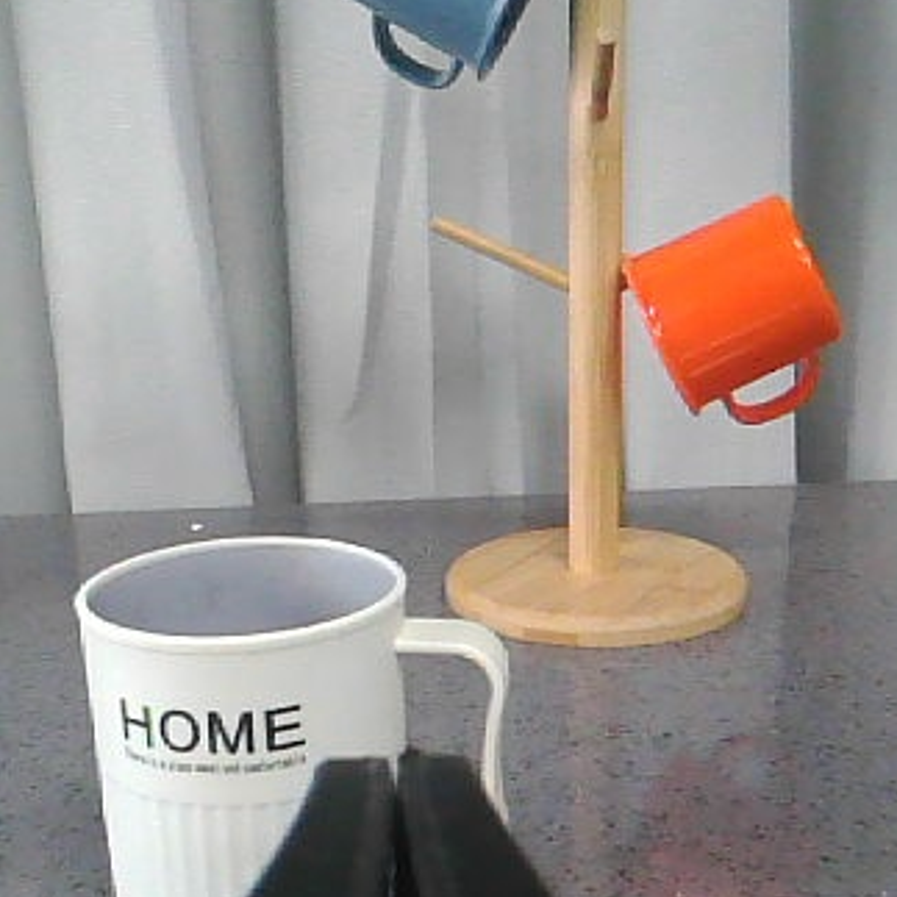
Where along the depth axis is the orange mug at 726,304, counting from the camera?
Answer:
55.3 centimeters
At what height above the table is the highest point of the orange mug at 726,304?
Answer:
16.0 centimeters
